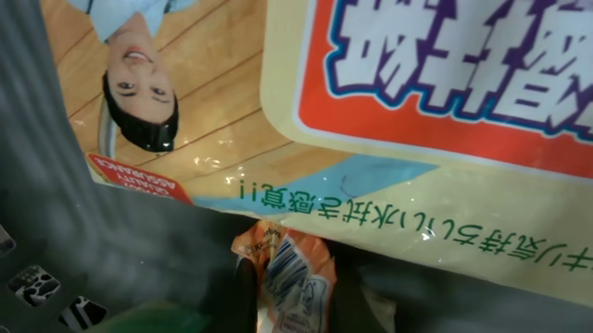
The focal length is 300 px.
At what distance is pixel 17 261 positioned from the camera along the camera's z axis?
0.435ft

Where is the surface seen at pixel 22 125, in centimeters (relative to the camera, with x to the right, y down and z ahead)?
(-11.1, -1.7, 12.0)

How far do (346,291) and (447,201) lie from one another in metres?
0.031

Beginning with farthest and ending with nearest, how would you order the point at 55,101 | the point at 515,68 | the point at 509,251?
the point at 55,101
the point at 509,251
the point at 515,68

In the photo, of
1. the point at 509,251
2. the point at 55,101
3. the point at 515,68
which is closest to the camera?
the point at 515,68

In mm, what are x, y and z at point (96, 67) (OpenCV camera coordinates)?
(-43, -21, 63)

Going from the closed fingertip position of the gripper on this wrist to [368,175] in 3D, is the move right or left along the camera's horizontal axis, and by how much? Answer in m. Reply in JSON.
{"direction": "right", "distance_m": 0.017}

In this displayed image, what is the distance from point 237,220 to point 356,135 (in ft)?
0.225

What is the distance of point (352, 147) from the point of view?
0.206 ft

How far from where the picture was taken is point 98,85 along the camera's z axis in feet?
0.215

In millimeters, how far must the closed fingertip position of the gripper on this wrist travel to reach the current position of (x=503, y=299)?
74

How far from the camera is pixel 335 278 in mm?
79

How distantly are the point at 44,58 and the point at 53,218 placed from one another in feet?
0.252

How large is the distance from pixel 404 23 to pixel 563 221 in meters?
0.054

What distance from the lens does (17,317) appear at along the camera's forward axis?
12.9 centimetres

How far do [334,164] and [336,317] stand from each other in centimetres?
3.3

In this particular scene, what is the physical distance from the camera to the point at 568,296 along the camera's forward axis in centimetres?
7.6

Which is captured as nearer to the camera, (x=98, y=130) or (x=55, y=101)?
(x=98, y=130)

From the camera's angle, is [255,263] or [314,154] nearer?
[314,154]

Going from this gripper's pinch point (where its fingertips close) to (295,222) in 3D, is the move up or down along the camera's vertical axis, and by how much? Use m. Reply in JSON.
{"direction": "up", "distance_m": 0.019}

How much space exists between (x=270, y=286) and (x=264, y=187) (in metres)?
0.030

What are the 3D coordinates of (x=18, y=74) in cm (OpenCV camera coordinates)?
(-10.3, -3.4, 11.0)

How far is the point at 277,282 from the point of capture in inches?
3.22

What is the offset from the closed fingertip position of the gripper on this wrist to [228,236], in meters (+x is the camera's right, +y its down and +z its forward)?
(-0.027, -0.006, 0.025)

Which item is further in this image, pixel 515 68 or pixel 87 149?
pixel 87 149

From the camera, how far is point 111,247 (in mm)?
145

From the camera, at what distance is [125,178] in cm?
8.2
